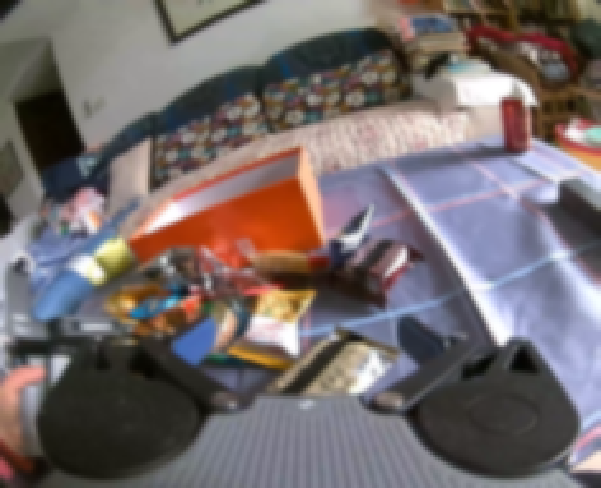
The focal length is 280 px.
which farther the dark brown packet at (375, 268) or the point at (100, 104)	point at (100, 104)
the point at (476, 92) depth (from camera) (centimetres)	77.3
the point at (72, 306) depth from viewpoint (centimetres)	73.5
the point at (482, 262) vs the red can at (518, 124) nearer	point at (482, 262)
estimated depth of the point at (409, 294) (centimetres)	25.7
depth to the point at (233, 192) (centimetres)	50.1
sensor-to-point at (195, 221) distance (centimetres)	34.8
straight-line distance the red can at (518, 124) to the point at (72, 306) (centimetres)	139.9
